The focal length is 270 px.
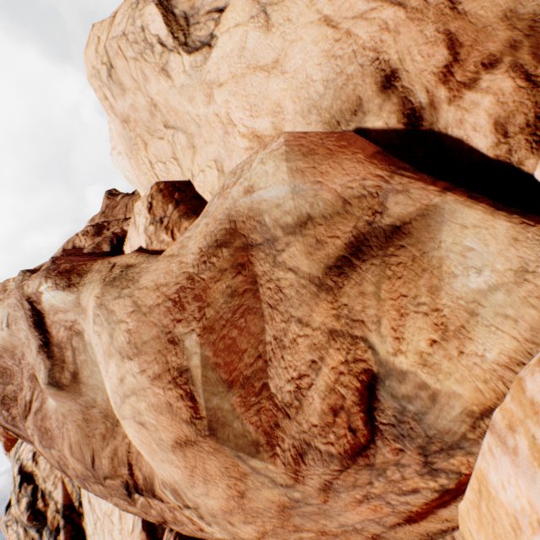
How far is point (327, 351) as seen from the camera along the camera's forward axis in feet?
13.2

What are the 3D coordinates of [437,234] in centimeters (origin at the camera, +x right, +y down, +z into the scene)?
(244, -51, 393)

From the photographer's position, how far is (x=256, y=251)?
15.3 ft

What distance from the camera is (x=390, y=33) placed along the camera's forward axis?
488 cm

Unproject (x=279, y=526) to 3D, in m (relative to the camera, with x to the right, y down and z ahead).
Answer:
(0.17, 4.46, 4.70)

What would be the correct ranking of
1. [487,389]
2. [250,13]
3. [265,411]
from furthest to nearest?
[250,13]
[265,411]
[487,389]

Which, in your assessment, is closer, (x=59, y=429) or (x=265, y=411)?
(x=265, y=411)

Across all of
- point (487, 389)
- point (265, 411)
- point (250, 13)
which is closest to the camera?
point (487, 389)

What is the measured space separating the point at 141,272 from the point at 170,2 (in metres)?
8.87

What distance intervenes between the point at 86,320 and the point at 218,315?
3.59m

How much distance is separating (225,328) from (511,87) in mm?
5894

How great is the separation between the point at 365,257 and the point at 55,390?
26.7 ft

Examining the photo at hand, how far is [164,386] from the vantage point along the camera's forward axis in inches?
168

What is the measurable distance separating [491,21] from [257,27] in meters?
5.11

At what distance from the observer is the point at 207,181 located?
330 inches

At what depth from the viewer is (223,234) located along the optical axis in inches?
182

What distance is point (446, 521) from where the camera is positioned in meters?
4.02

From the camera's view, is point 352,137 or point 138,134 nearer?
point 352,137

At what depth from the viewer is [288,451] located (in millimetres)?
3904

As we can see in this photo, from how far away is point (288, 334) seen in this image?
432 cm

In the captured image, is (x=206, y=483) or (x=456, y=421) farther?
(x=206, y=483)

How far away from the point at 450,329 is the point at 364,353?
3.73 ft

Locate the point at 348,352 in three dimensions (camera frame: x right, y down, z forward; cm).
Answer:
(114, 120, 394)
